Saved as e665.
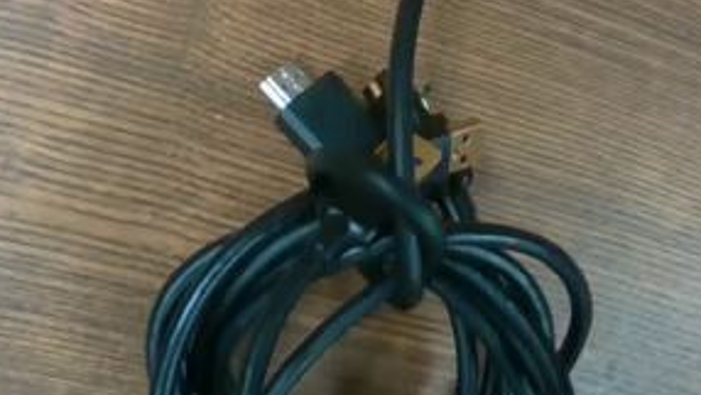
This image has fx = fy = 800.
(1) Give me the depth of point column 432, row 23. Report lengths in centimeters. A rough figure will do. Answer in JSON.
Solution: {"result_cm": 23}
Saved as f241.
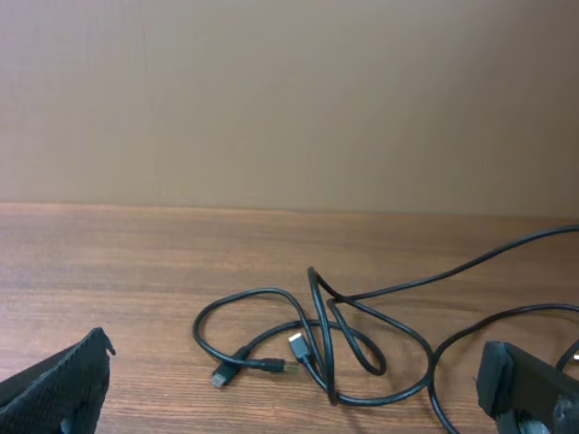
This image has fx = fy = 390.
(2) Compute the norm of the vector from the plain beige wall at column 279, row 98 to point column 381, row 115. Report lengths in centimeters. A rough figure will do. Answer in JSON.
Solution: {"result_cm": 15}
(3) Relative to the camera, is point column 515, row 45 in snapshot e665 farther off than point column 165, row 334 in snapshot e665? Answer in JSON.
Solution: {"result": true}
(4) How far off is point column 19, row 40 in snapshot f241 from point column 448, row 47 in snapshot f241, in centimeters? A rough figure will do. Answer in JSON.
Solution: {"result_cm": 59}
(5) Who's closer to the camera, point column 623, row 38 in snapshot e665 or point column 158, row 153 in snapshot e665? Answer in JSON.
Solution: {"result": "point column 158, row 153 in snapshot e665"}
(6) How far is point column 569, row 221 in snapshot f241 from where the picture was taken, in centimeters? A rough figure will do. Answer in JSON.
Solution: {"result_cm": 62}
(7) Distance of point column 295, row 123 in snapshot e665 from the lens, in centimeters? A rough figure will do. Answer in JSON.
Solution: {"result_cm": 22}
